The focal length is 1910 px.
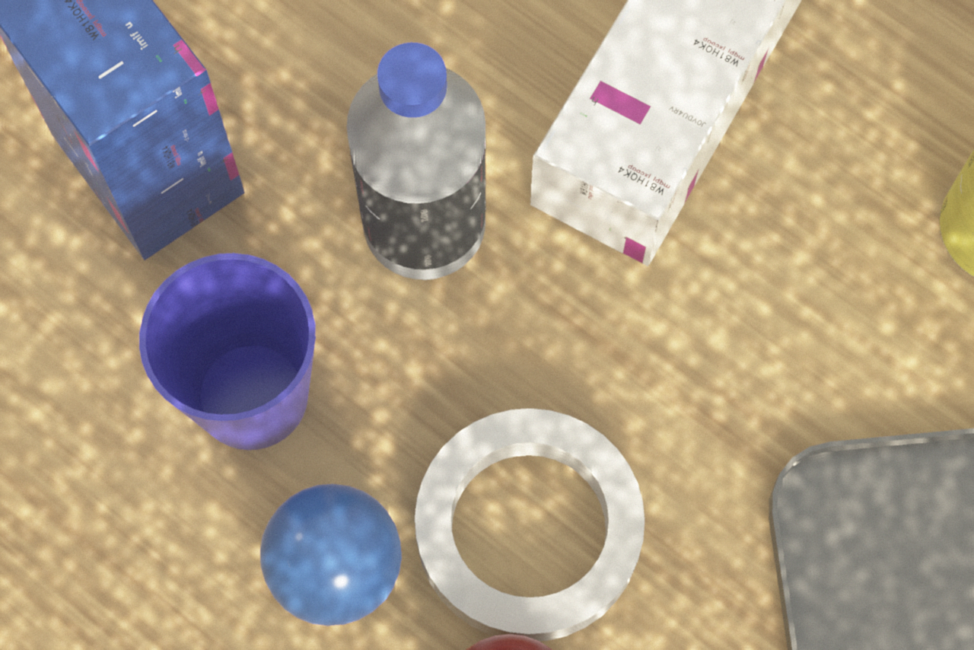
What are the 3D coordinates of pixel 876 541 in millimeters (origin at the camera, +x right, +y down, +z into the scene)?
(191, 106, 938)

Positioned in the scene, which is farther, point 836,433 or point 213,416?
point 836,433

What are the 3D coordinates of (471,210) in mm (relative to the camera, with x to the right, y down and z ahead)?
(-8, -55, 926)

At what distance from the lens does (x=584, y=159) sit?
0.934 metres

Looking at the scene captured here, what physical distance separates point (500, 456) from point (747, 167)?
205 millimetres

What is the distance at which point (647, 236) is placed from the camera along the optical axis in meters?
0.950

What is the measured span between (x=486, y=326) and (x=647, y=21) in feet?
0.569

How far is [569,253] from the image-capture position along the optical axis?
989 millimetres

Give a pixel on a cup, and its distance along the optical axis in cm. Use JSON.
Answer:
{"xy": [231, 348], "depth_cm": 96.6}

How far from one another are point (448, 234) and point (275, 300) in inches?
3.57

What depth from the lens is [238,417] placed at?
0.861 m

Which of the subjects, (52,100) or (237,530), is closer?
(52,100)

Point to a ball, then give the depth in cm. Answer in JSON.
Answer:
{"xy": [330, 554], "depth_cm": 87.2}

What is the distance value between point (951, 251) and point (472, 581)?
11.83 inches

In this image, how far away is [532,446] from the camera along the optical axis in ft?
3.079

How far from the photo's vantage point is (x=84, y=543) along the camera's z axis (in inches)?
37.04

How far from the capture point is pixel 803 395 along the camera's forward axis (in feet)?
3.166

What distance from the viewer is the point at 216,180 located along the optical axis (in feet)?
3.163

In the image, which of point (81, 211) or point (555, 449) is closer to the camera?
point (555, 449)
